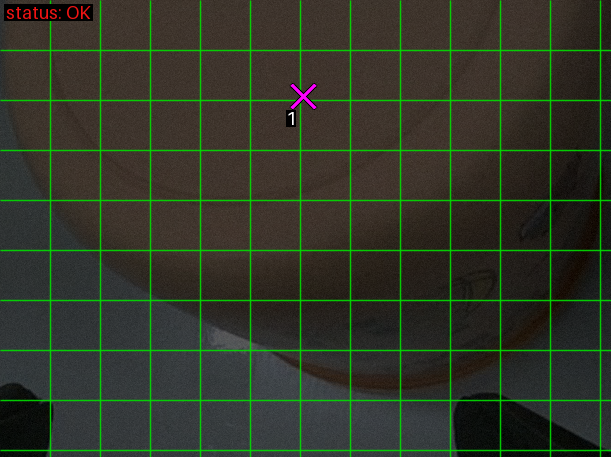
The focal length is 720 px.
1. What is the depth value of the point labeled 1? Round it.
I'd say 20 centimeters.
